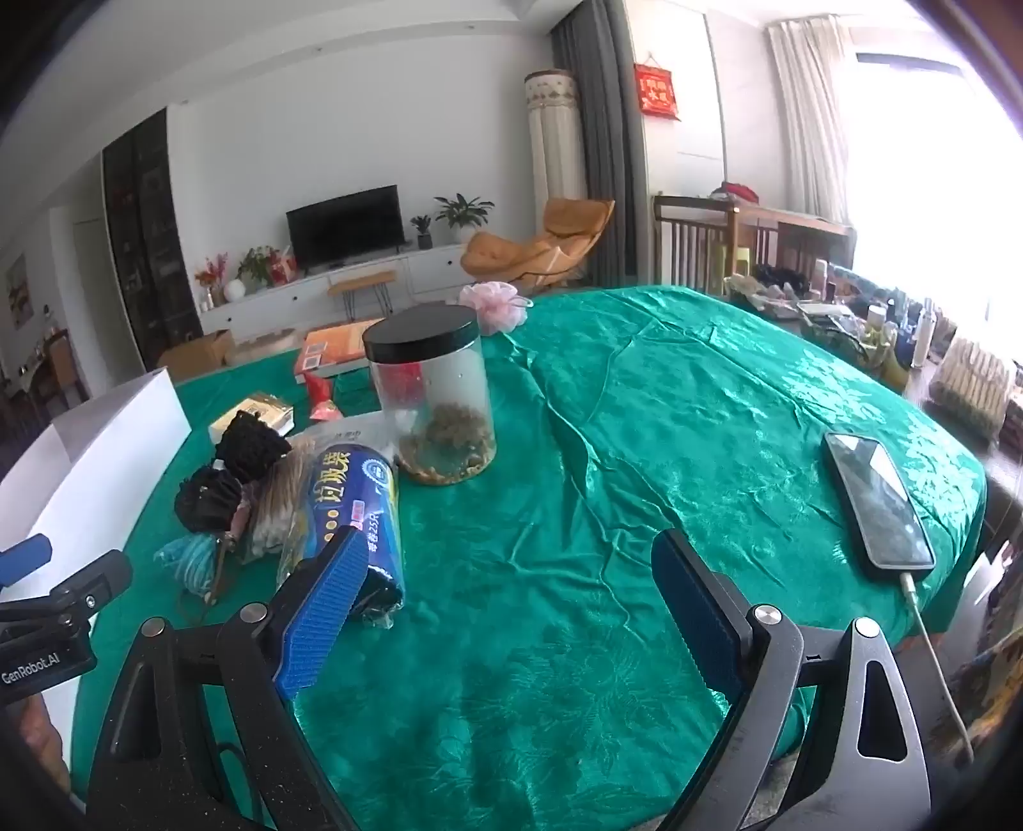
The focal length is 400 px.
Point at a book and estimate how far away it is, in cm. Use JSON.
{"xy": [332, 350], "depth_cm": 51.1}
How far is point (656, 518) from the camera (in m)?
0.231
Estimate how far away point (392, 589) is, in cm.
18.0
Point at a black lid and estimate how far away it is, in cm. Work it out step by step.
Location: (428, 330)
Endpoints: (364, 346), (476, 318)
Size in the image = √((476 − 364)² + (346 − 318)²) = 115 px
Actual size ≈ 7.5 cm
Distance = focal length × actual size / size in the image = 400 × 7.5 / 115 = 26.1 cm
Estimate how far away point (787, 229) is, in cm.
219.7
